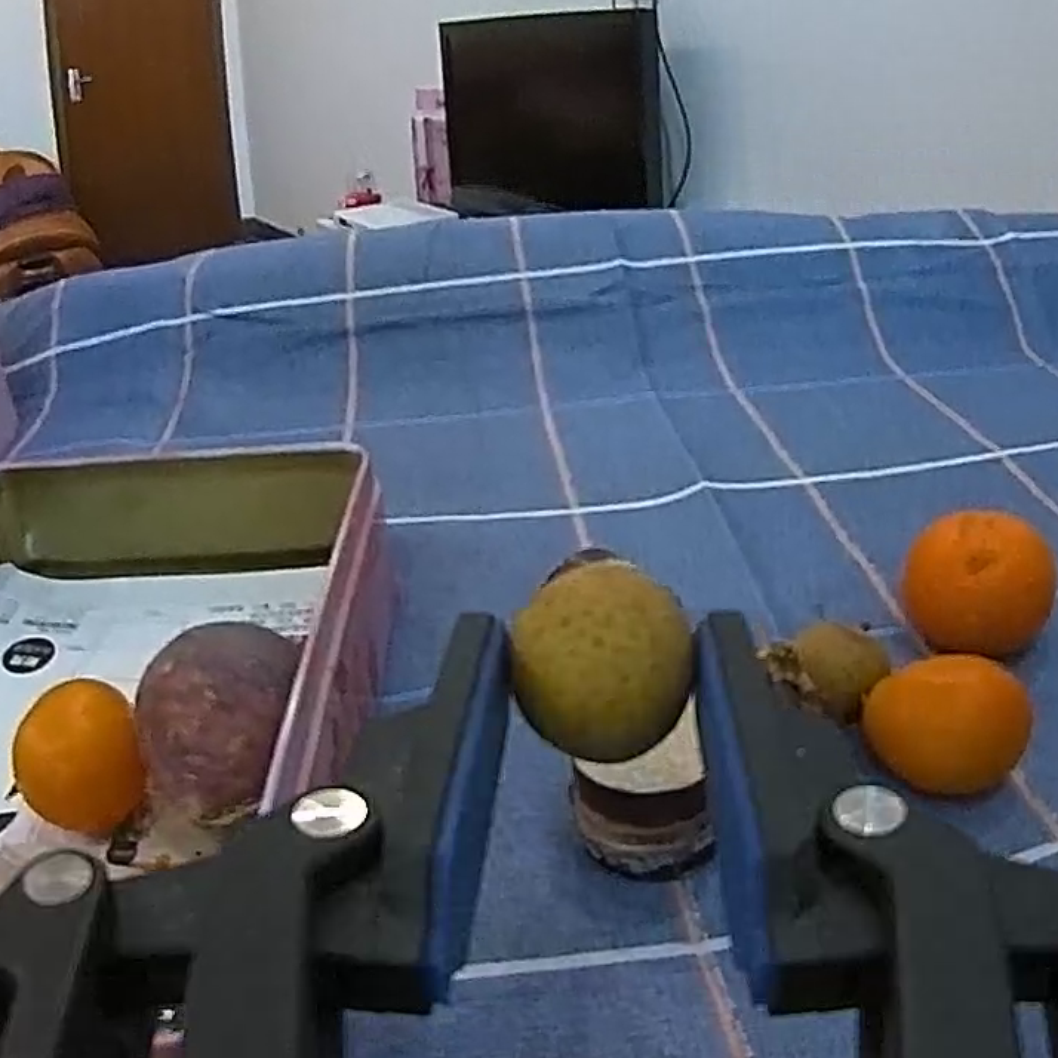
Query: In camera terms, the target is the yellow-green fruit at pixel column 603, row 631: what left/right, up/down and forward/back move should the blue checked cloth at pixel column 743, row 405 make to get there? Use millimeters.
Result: left 65 millimeters, down 31 millimeters and back 295 millimeters
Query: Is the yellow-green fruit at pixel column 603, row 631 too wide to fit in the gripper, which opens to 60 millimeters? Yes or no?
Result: no
